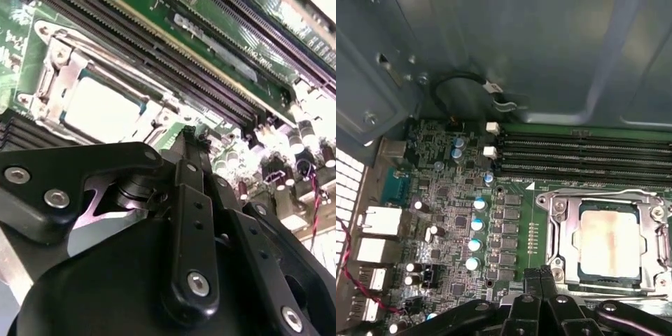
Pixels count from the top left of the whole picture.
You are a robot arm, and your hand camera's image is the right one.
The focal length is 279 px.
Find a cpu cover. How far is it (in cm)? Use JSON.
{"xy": [561, 227], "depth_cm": 19.4}
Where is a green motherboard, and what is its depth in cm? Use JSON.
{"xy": [440, 203], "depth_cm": 20.7}
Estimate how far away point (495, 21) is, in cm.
13.8
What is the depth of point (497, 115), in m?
0.22
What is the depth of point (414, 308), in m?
0.18
